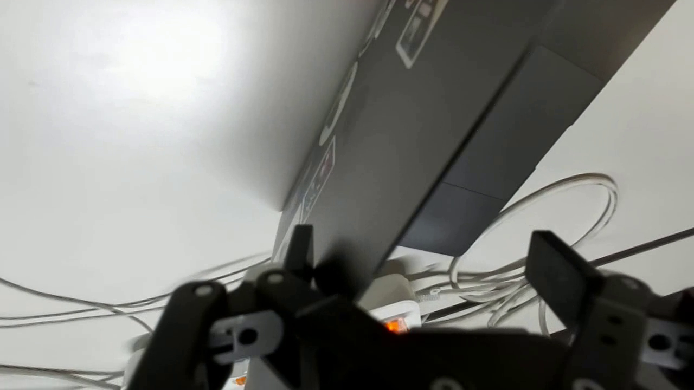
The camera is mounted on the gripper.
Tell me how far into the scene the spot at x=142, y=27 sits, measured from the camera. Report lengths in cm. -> About 25.1 centimetres
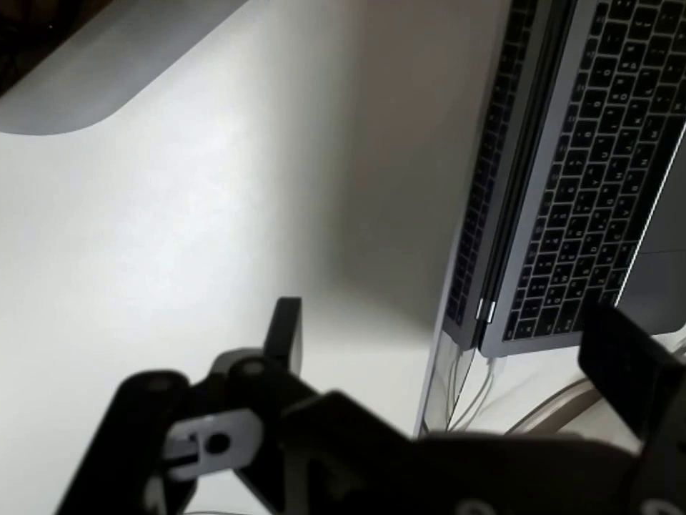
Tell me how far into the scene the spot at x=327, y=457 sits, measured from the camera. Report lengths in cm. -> About 8.4 centimetres
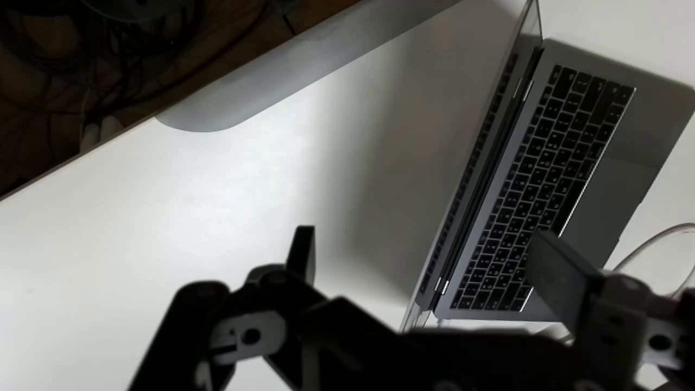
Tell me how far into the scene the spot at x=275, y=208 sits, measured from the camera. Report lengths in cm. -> About 37.3 centimetres
